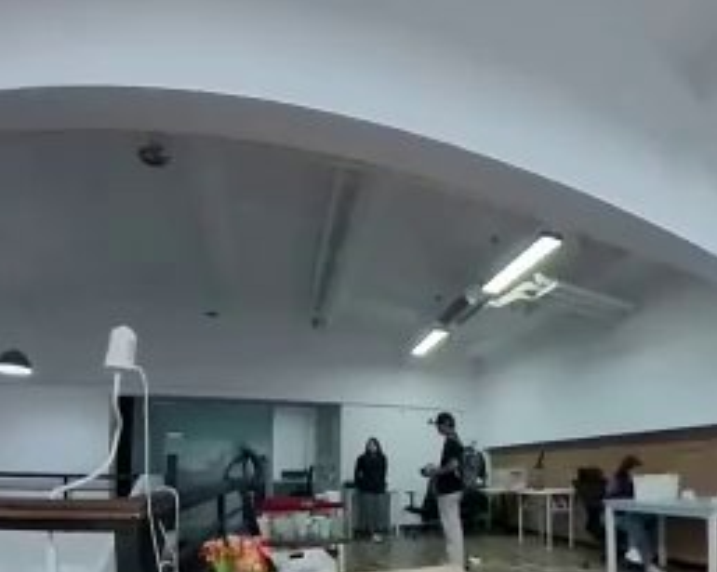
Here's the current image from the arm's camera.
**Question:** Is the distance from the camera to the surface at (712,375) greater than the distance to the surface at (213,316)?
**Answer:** no

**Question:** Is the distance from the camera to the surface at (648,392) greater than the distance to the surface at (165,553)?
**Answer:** yes

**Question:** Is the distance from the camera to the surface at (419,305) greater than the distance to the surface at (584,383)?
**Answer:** yes

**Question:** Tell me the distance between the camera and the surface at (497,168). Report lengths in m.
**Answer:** 1.50

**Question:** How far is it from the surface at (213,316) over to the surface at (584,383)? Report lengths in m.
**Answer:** 4.71

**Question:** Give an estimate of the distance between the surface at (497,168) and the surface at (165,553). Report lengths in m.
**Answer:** 1.67

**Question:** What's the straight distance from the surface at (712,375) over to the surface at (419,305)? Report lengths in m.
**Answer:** 3.71

